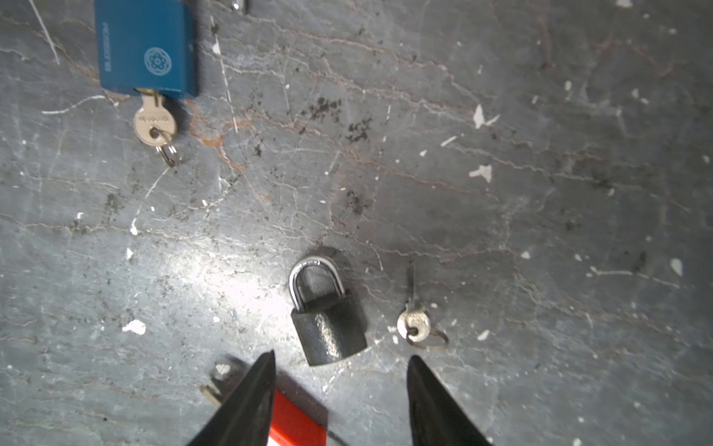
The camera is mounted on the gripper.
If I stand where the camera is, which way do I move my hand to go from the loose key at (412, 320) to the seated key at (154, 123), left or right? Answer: left
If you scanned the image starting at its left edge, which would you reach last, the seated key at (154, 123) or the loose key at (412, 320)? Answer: the loose key
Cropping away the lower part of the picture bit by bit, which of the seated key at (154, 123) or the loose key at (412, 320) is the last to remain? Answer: the seated key
